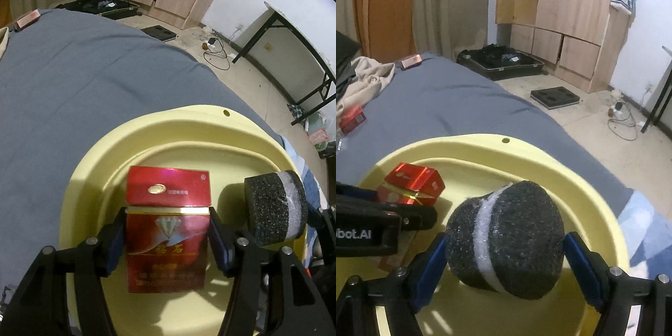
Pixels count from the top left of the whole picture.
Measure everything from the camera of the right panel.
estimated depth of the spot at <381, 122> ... 345 mm
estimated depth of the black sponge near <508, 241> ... 88 mm
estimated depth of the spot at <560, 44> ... 1348 mm
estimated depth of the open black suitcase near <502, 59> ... 1580 mm
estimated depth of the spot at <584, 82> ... 1395 mm
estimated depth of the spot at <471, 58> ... 1549 mm
